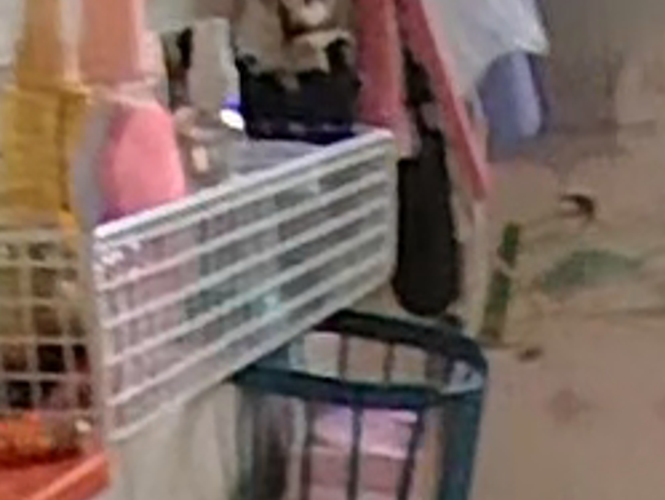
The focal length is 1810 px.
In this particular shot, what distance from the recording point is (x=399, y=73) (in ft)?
3.273

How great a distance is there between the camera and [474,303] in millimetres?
1181

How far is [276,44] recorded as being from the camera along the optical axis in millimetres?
950

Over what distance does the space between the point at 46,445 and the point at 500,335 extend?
2.198 feet

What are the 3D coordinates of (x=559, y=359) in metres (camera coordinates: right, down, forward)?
(0.152, 0.073, 1.199)

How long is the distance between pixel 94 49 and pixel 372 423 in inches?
11.10

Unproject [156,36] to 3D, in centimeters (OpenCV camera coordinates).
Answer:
(-7.9, -9.6, 83.0)

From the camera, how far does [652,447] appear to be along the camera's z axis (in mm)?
1203

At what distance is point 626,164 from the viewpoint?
117.2cm

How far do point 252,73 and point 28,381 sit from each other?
29.4cm

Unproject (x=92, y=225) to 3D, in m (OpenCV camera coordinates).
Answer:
(-0.079, -0.008, 0.608)

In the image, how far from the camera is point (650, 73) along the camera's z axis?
1.141m

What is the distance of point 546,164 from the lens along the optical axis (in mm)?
1160

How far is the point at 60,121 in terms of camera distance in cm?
71.0

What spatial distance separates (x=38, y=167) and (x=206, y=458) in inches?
10.86

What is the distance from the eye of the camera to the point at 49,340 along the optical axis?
1.945 ft
